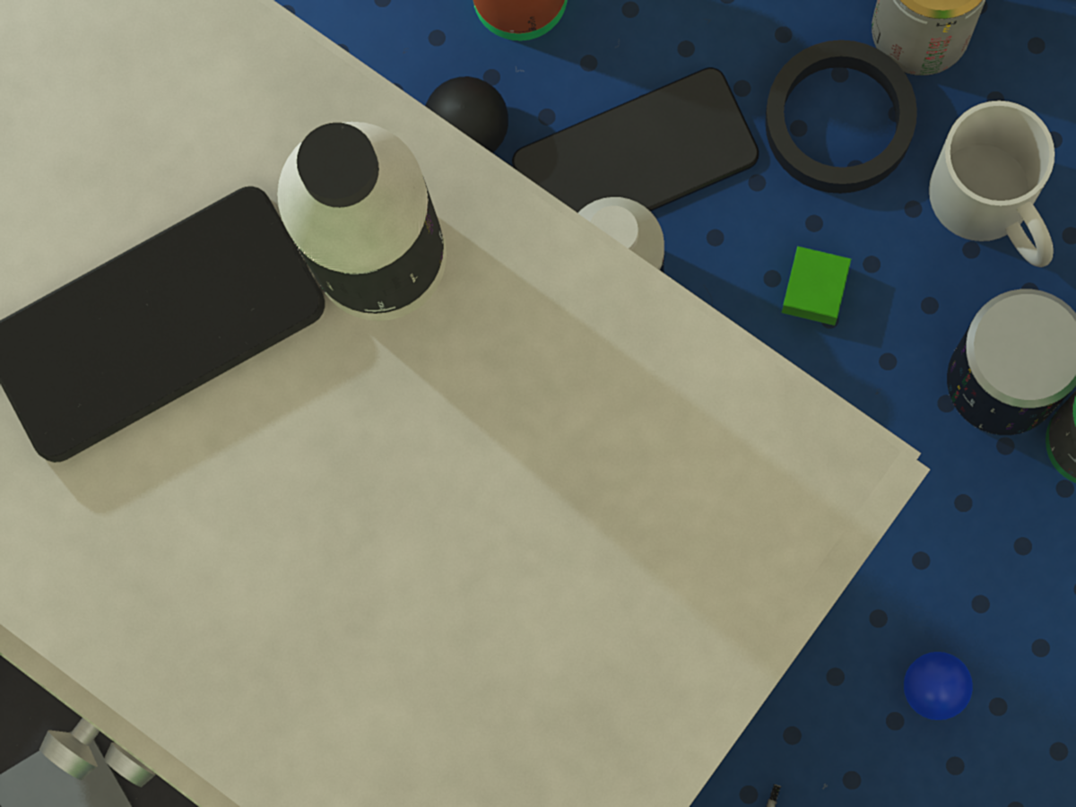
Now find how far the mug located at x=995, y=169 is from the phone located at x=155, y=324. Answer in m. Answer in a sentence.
A string stretched from the phone located at x=155, y=324 to the mug located at x=995, y=169 would measure 0.74 m.
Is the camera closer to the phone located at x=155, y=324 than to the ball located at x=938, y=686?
yes
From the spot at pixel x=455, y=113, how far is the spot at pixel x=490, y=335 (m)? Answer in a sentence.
The vector from the spot at pixel x=455, y=113 to the spot at pixel x=490, y=335 has a length of 0.55 m.
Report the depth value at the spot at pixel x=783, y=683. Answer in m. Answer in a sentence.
The spot at pixel x=783, y=683 lies at roughly 1.56 m from the camera.
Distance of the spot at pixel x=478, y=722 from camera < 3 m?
yes
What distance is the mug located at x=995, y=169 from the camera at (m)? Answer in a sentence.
Measured from the camera, the mug located at x=995, y=169 is 1.61 m away.
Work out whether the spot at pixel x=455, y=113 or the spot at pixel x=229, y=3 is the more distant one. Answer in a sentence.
Between the spot at pixel x=229, y=3 and the spot at pixel x=455, y=113, the one that lies farther from the camera is the spot at pixel x=455, y=113.
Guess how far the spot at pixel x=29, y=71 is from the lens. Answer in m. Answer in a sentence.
The z-distance from the camera to the spot at pixel x=29, y=71 is 1.09 m.
